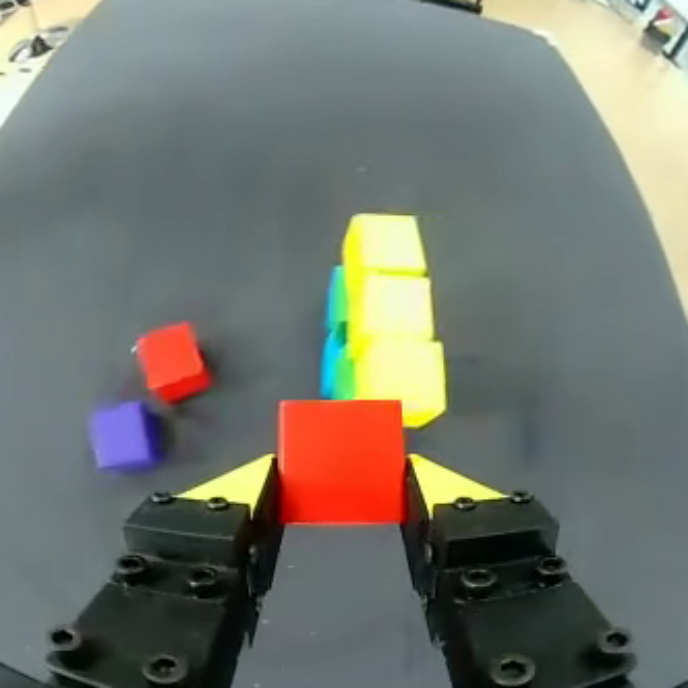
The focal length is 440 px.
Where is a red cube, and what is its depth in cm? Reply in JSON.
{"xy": [340, 461], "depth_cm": 10.0}
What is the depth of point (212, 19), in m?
0.416
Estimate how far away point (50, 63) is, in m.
0.351
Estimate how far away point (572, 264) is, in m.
0.331
